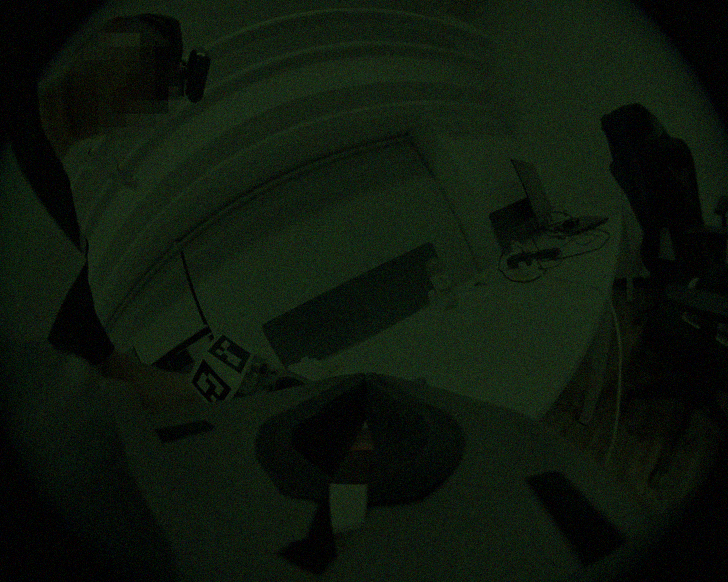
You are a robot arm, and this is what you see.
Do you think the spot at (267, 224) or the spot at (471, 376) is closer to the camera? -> spot at (471, 376)
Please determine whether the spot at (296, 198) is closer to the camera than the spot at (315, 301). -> nope
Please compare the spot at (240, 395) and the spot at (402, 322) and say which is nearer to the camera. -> spot at (240, 395)
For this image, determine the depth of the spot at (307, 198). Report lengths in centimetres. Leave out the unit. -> 92.1
